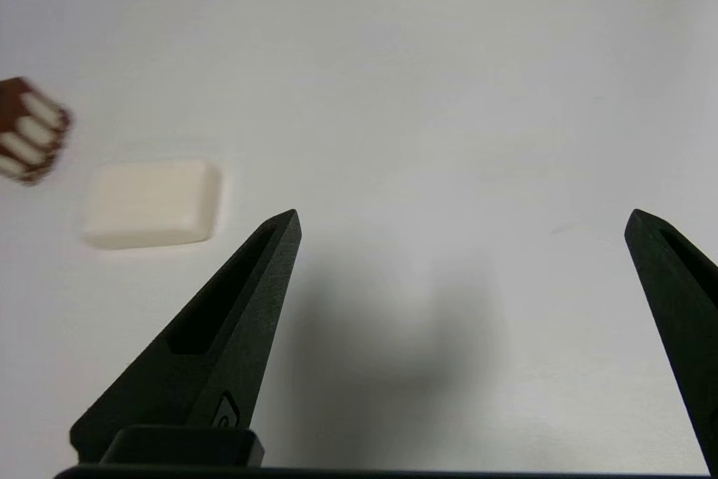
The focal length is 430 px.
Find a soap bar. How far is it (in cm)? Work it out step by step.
Position in the image: (150, 207)
Edges: (148, 162), (153, 245)
Size in the image = √((153 - 148)² + (245 - 162)²) = 83 px
True size ≈ 5.8 cm
Distance from the camera = focal length · true size / size in the image = 430 · 5.8 / 83 = 30.0 cm
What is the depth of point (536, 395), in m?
0.264
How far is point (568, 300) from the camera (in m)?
0.288
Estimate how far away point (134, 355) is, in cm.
26.8
